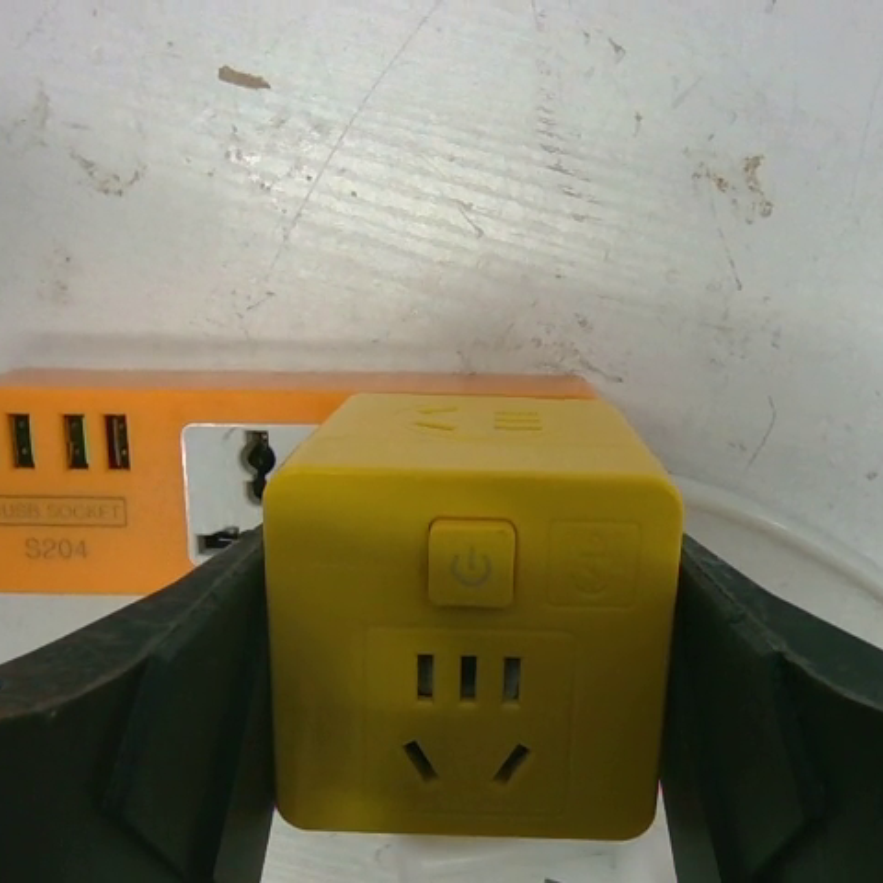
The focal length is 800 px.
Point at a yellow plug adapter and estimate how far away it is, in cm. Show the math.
Location: (471, 516)
Opposite edges: (270, 610), (672, 621)
Size in the image = √((672 - 270)² + (621 - 610)²) = 402 px
Physical size ≈ 5.6 cm
Distance from the camera = focal length · physical size / size in the image = 800 · 5.6 / 402 = 11.1 cm
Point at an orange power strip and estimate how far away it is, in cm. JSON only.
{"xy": [92, 470], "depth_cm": 17.9}
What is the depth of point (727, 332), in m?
0.202
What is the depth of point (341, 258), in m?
0.200
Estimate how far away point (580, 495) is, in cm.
10.8
